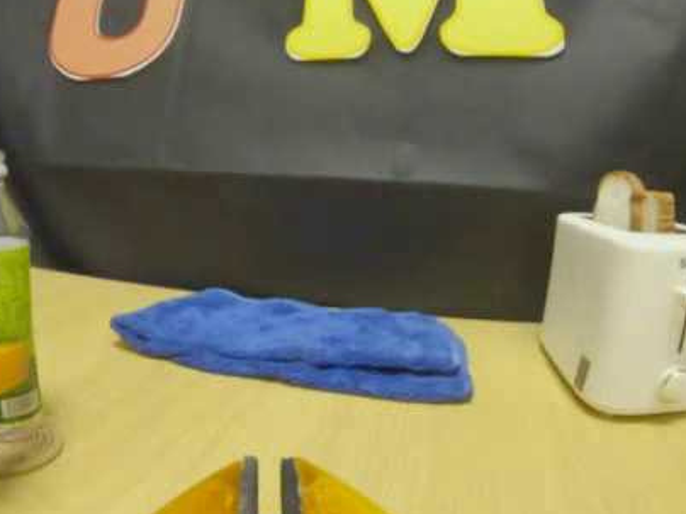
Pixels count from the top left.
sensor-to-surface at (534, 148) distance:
60.1 centimeters
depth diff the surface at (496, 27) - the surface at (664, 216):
15.8 centimeters
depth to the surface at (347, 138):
66.6 centimeters
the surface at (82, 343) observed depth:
51.2 centimeters
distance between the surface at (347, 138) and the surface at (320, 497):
59.0 centimeters
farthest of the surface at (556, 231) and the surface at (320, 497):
The surface at (556, 231)
